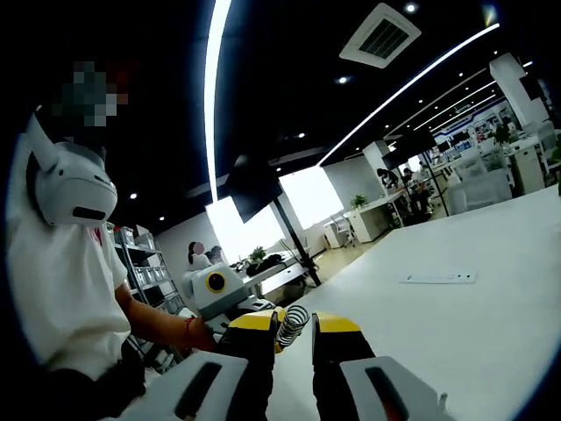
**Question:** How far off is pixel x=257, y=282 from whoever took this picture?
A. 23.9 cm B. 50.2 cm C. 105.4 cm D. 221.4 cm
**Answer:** D. 221.4 cm

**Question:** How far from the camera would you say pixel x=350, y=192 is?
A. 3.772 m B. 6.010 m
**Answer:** B. 6.010 m

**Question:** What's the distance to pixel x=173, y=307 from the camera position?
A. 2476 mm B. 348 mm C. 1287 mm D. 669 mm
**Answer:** A. 2476 mm

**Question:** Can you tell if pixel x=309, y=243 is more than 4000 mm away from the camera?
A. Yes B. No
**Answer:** A. Yes

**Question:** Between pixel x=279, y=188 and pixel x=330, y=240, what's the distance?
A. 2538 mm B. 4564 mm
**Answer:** B. 4564 mm

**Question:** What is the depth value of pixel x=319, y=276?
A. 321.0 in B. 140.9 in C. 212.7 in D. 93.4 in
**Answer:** B. 140.9 in

